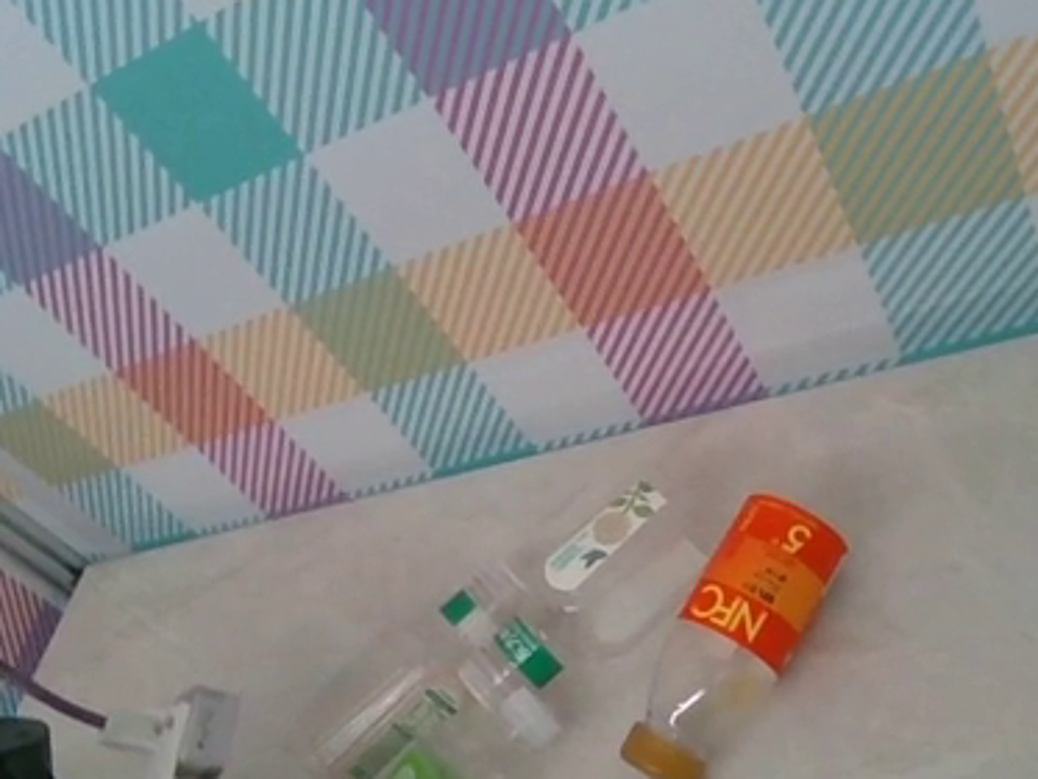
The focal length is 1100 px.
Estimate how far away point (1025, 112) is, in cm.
52.7
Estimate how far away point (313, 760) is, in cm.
69.3
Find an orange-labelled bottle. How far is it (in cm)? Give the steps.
Position in the image: (758, 593)
Opposite edges: (680, 617), (779, 673)
Apparent span = sqrt((779 - 680)^2 + (673 - 617)^2) = 114 px
Actual span ≈ 5.4 cm
Distance from the camera = focal length * actual span / apparent span = 1100 * 5.4 / 114 = 52.1 cm
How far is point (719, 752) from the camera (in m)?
0.550
